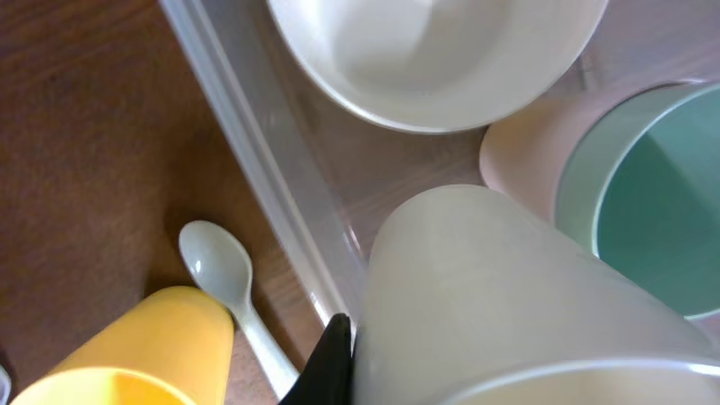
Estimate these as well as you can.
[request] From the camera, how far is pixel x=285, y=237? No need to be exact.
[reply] 8 inches
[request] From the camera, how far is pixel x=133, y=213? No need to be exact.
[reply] 8 inches
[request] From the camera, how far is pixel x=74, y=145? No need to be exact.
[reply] 8 inches
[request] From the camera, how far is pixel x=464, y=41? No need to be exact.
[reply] 7 inches
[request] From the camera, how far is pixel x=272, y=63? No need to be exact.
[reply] 7 inches
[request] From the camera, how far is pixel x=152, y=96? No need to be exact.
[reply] 7 inches
